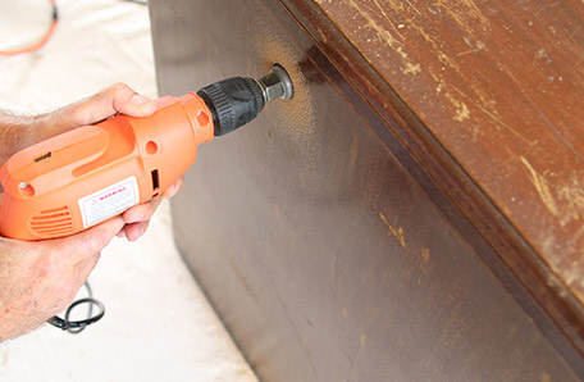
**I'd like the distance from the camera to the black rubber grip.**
Approx. 806 mm

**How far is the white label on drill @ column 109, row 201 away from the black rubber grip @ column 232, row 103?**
Approx. 145 mm

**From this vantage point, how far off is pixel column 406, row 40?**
Approx. 713 mm

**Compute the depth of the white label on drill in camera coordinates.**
Approx. 809 mm

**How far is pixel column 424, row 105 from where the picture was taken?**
Approx. 677 mm

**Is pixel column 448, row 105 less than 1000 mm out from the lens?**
Yes

